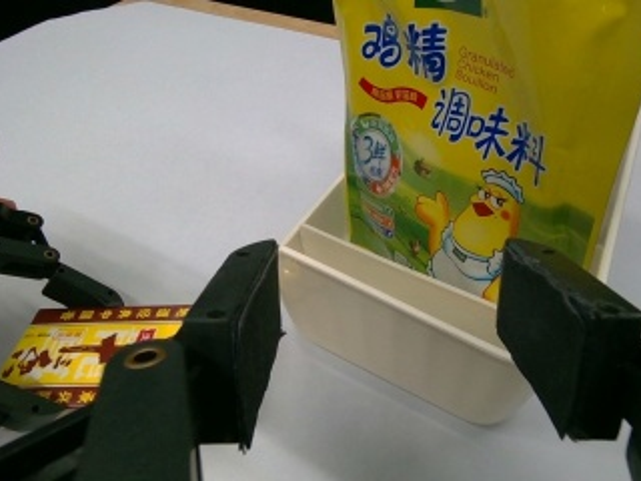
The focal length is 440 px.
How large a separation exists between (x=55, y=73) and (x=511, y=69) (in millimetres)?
526

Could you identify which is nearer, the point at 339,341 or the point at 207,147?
the point at 339,341

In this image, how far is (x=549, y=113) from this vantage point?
12.1 centimetres

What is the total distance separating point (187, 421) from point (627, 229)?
324mm

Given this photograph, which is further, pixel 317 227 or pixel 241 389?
pixel 317 227

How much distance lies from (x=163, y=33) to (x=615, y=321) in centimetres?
60.8

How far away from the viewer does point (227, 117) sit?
0.415 metres

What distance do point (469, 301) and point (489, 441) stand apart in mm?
74

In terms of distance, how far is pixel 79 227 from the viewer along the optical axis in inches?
13.07

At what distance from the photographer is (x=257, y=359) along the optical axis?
79 mm

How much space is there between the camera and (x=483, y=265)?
7.23 inches

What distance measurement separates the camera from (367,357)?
0.215 meters

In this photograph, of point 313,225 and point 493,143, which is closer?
point 493,143

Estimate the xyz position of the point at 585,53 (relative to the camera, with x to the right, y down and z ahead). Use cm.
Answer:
(6.7, -4.7, 10.5)

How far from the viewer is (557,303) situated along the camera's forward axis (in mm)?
74

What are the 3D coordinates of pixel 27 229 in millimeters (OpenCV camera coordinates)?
(-155, -6, 242)

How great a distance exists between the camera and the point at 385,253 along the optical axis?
0.249m
